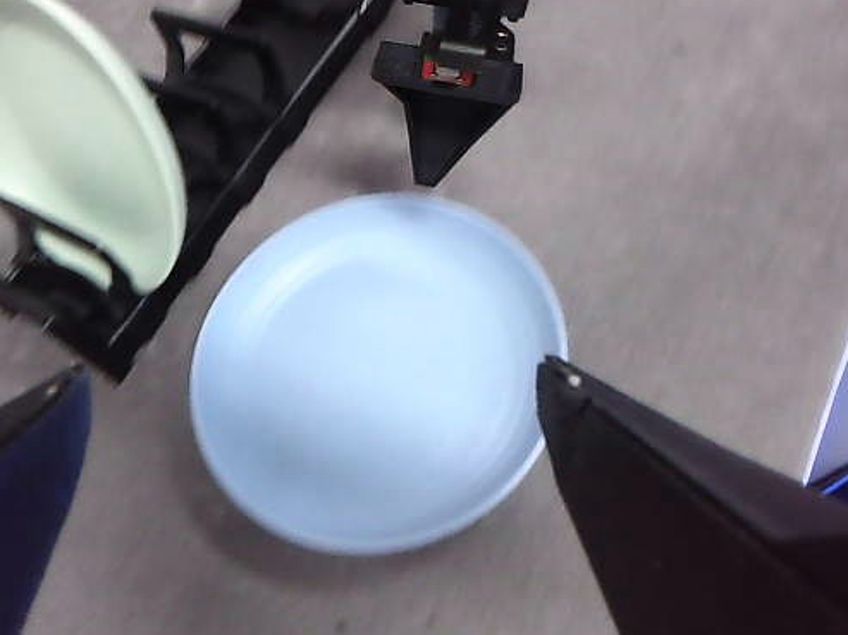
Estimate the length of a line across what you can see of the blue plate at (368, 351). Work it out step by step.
Actual size ≈ 19.6 cm
Opposite edges: (329, 551), (419, 197)
Apparent size = √((419 - 329)² + (551 - 197)²) = 365 px
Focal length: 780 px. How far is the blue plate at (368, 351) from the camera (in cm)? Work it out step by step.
Distance = focal length × actual size / apparent size = 780 × 19.6 / 365 = 41.9 cm
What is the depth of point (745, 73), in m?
0.46
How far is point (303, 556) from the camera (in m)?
0.39
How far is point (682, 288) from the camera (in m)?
0.41
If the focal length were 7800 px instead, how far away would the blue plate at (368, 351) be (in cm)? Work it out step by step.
Distance = focal length × actual size / apparent size = 7800 × 19.6 / 365 = 418.8 cm
